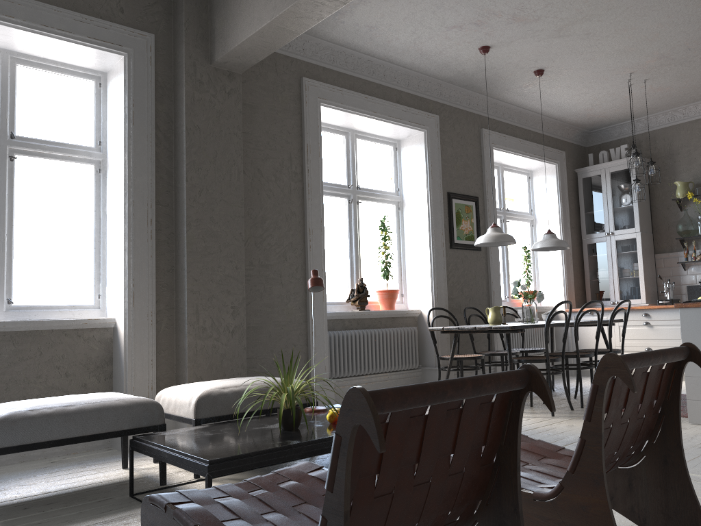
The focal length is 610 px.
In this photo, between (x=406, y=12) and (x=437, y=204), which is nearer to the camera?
(x=406, y=12)

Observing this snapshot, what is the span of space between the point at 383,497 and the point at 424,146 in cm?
551

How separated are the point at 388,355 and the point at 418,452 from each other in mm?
4750

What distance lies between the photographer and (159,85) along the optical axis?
14.8ft

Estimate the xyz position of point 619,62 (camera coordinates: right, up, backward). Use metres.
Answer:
(2.45, 2.02, -6.11)

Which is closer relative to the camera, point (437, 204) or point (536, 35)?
point (536, 35)

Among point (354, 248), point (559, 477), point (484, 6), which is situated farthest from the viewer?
point (354, 248)

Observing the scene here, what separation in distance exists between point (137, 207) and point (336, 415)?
2.21 metres

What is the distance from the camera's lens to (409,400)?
108 cm

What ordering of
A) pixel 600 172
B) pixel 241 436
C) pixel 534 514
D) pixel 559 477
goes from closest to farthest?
pixel 534 514, pixel 559 477, pixel 241 436, pixel 600 172

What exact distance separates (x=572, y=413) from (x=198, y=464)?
3.42 m

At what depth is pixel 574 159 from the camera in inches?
330

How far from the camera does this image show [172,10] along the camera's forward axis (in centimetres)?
462

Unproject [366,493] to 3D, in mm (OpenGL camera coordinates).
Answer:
(-19, -426, -1121)

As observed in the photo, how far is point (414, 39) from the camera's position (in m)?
5.43

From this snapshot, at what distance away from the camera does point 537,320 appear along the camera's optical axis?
548 cm

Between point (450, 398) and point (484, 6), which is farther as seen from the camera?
point (484, 6)

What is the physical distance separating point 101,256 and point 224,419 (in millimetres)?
1830

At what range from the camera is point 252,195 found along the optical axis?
4933mm

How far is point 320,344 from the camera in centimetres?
521

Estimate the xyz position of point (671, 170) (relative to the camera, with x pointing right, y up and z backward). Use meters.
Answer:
(3.77, 1.18, -7.76)

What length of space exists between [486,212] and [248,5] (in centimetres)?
370

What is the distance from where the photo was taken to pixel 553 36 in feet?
18.0
